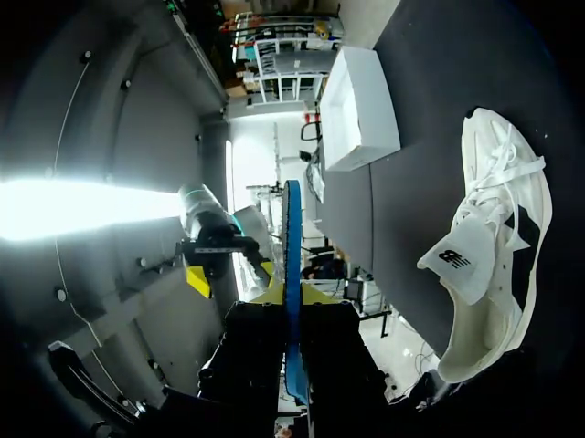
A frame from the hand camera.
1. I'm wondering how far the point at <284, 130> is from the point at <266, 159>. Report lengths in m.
approximately 0.91m
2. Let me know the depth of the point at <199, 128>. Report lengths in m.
approximately 4.39m
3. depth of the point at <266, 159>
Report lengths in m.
approximately 4.63m
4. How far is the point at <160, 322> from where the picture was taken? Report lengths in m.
approximately 2.33m
